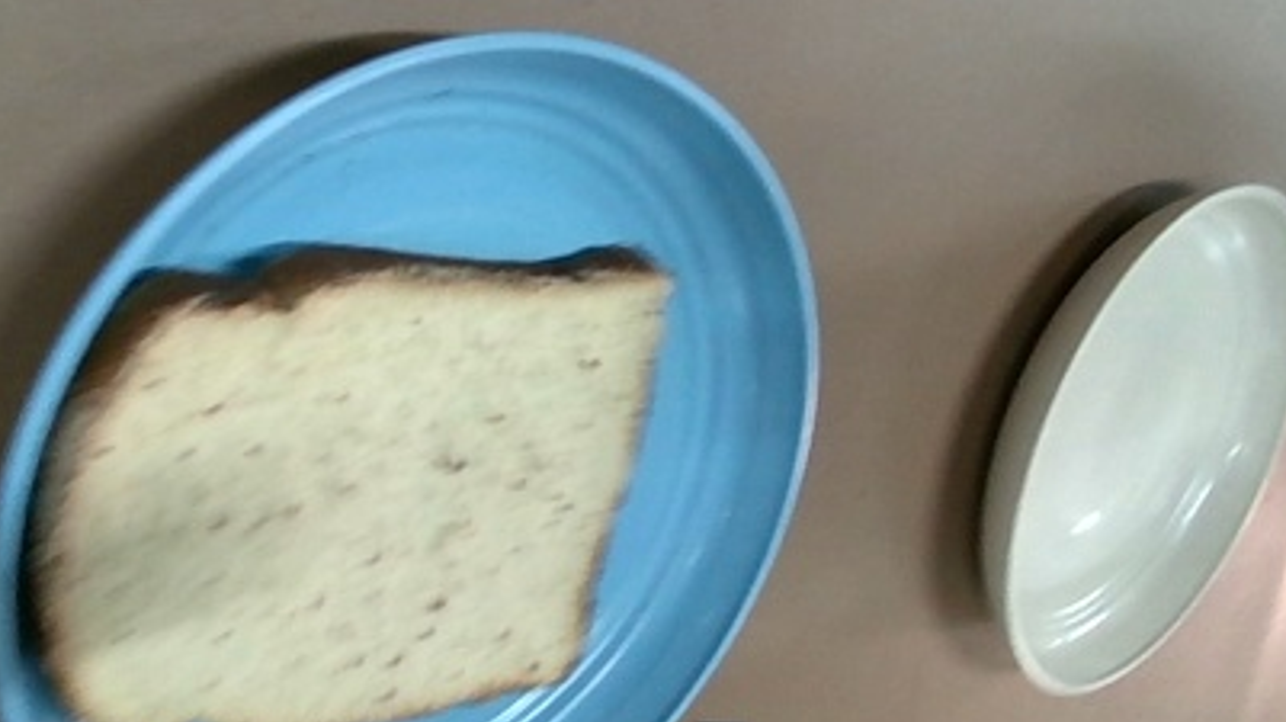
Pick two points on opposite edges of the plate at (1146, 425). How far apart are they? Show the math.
True size ≈ 19.3 cm
Edges: (1023, 667), (1263, 188)
Size in the image = √((1263 − 1023)² + (667 − 188)²) = 536 px
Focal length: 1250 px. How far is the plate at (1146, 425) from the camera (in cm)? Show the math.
Depth = focal length × true size / size in the image = 1250 × 19.3 / 536 = 45.0 cm
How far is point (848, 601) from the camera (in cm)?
40.5
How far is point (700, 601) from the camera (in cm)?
32.4
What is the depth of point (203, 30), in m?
0.224
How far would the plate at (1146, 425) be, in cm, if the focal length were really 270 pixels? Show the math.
Depth = focal length × true size / size in the image = 270 × 19.3 / 536 = 9.7 cm
